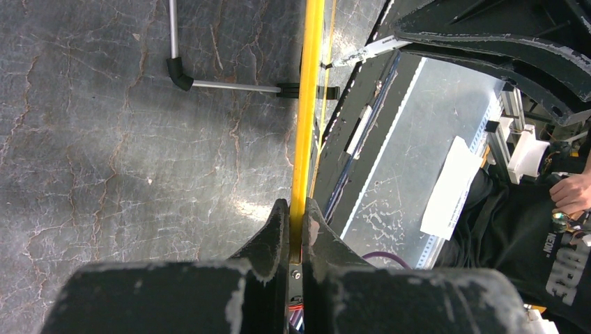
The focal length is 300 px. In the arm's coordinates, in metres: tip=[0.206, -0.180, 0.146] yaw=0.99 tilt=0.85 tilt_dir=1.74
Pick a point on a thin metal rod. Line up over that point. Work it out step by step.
Thin metal rod: pixel (198, 83)
Spot straight below the gripper: (189, 146)
Error right in the image ≈ 0.013 m
Error up in the image ≈ 0.050 m
Image right, in the arm's axes = (cos(yaw), sin(yaw)) = (cos(0.99), sin(0.99)) = (0.549, 0.836)
Image up, in the arm's axes = (-sin(yaw), cos(yaw)) = (-0.836, 0.549)
Move = error right × image right + error up × image up = 0.013 × (0.549, 0.836) + 0.050 × (-0.836, 0.549) = (-0.035, 0.038) m
New position = tip + move = (0.206, -0.180) + (-0.035, 0.038) = (0.171, -0.142) m
Distance to move = √((-0.035)² + 0.038²) = 0.052 m
Lined up before the move (within 0.02 m)? 0.052 ≥ 0.02, so no
